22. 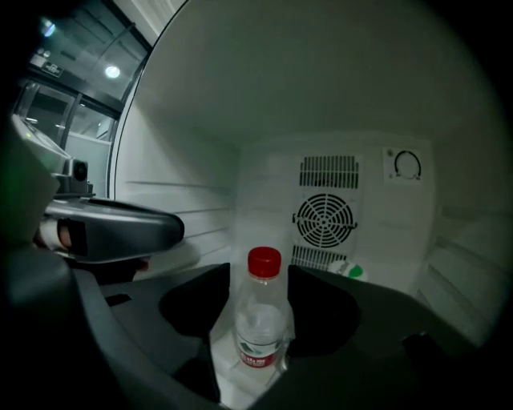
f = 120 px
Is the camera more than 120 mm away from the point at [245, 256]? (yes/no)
Yes
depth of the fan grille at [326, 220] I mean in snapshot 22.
The camera is 158 mm from the fan grille at [326, 220].
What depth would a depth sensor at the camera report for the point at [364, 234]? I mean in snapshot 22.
Estimated at 136 mm.
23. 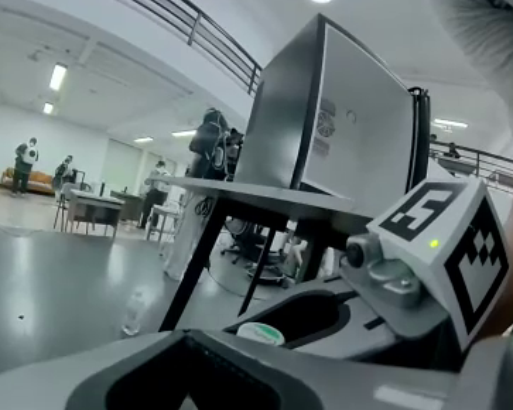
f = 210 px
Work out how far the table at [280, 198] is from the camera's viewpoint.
The table at [280, 198] sits about 315 mm away.
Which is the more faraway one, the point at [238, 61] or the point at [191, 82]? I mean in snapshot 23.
the point at [238, 61]
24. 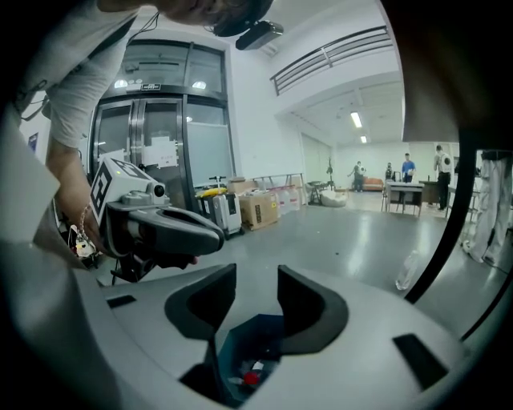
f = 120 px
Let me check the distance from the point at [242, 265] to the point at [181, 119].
Roughly 2590 mm in a straight line.
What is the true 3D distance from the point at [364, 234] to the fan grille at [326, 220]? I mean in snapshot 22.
Looks like 60 mm.
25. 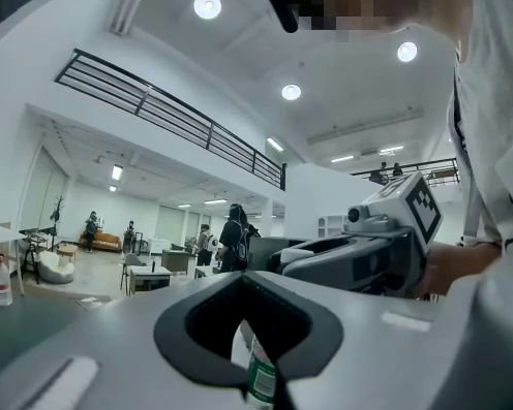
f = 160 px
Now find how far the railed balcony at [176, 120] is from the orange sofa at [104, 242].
My estimate is 6107 mm.
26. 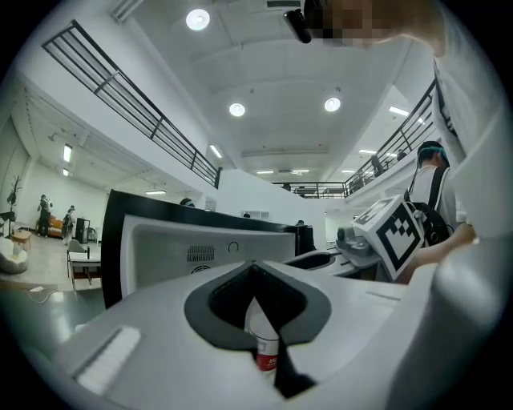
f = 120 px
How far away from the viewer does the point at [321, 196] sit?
About 5884 mm from the camera.
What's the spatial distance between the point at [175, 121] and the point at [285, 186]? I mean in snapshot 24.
I get 2436 mm.
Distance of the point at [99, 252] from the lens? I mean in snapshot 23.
Roughly 1663 mm.
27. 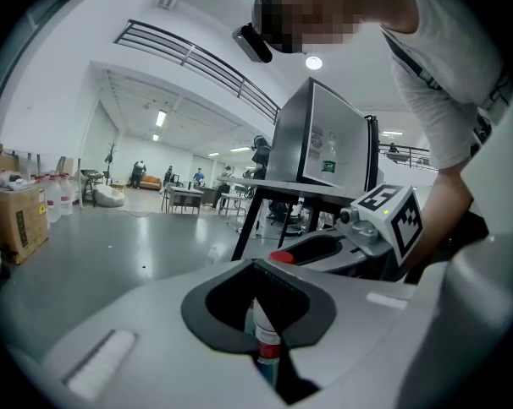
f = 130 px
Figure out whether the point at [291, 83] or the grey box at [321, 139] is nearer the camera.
Going with the grey box at [321, 139].
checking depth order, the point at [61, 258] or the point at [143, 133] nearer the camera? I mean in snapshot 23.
The point at [61, 258].
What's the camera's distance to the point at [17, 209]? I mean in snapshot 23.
2312 mm or so.
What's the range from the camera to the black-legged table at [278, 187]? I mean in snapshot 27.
334 mm or so.
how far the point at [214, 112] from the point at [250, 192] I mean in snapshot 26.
It's about 3677 mm.
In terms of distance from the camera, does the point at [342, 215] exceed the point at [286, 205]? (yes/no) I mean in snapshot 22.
No
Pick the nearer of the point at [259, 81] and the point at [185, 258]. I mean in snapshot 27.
The point at [185, 258] is in front.
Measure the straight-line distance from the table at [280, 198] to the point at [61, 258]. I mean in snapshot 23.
I get 1880 mm.
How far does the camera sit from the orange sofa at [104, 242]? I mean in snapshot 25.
The depth is 4709 mm.
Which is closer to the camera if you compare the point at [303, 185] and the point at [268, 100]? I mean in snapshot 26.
The nearer one is the point at [268, 100].
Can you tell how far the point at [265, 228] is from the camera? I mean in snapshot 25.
About 4390 mm from the camera.
